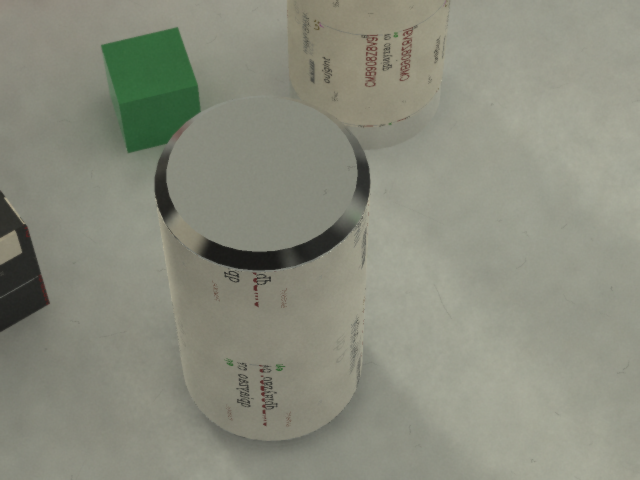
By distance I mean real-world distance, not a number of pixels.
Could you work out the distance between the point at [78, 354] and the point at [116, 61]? about 12.0 centimetres
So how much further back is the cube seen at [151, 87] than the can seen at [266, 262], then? about 15.0 centimetres
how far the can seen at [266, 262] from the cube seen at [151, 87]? about 17.1 centimetres
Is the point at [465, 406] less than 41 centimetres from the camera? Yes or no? no
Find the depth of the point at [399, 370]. about 55.4 centimetres
